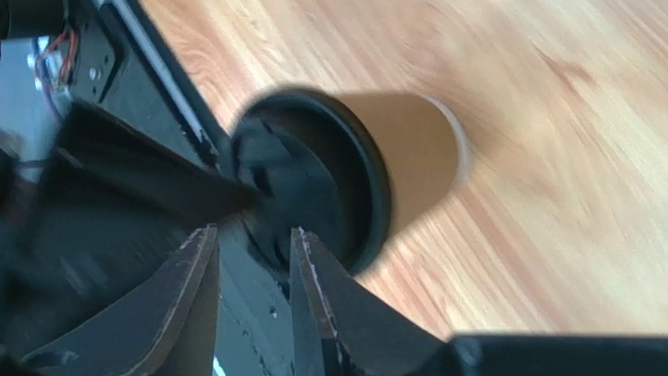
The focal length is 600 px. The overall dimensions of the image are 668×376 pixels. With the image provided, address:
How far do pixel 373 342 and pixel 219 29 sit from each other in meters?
0.357

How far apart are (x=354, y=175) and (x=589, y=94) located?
10.7 cm

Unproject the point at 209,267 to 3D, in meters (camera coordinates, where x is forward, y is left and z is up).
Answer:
(0.125, 0.027, -0.017)

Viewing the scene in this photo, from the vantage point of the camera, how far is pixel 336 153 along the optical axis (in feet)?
0.768

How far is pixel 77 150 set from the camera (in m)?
0.189

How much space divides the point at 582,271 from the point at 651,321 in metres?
0.032

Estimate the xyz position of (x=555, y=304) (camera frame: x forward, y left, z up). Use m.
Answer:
(0.296, -0.102, -0.054)

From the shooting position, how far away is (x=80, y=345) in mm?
75

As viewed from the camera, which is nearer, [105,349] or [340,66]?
[105,349]

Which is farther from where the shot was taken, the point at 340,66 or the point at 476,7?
the point at 340,66

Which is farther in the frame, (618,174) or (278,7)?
(278,7)

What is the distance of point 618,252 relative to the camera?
27.2 centimetres

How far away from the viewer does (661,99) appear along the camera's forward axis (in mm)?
247

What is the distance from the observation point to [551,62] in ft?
0.880

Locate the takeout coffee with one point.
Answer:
(427, 140)

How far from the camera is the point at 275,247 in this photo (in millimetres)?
258

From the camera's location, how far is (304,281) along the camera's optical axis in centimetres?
10.9
